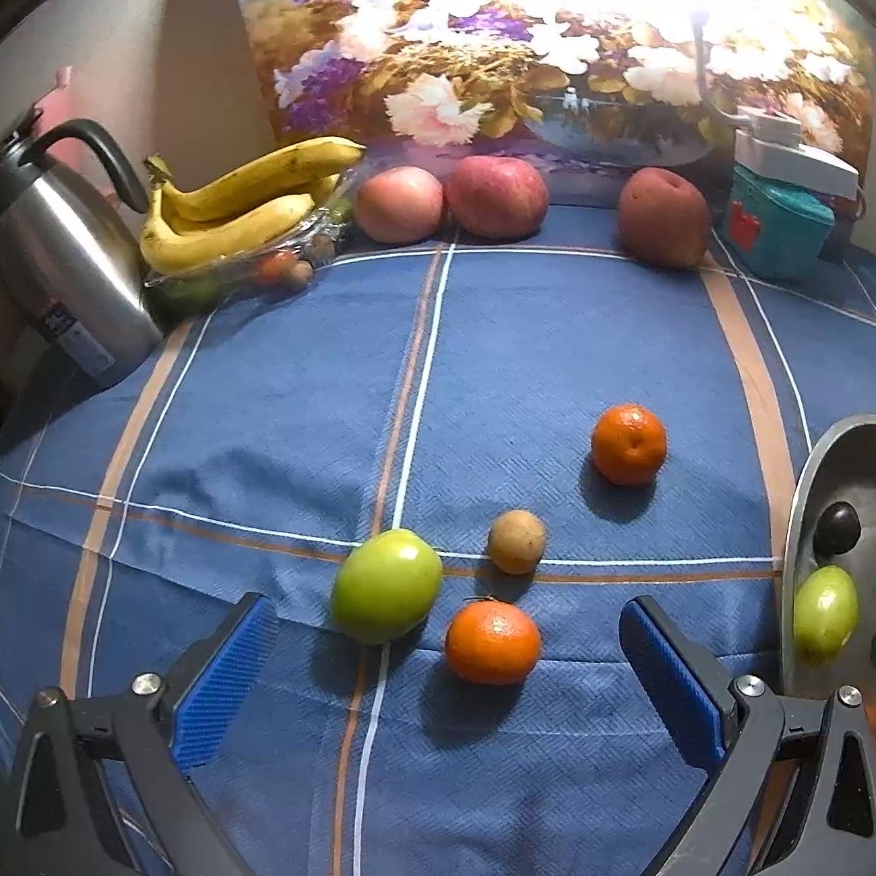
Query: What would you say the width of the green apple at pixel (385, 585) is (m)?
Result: 0.039 meters
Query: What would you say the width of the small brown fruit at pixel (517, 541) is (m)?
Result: 0.025 meters
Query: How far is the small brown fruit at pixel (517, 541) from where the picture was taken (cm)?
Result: 16.5 centimeters
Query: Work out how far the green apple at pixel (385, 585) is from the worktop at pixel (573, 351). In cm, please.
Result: 16.7 centimeters
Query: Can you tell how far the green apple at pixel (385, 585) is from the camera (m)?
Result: 0.151 meters
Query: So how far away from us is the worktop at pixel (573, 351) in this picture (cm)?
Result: 22.6 centimeters
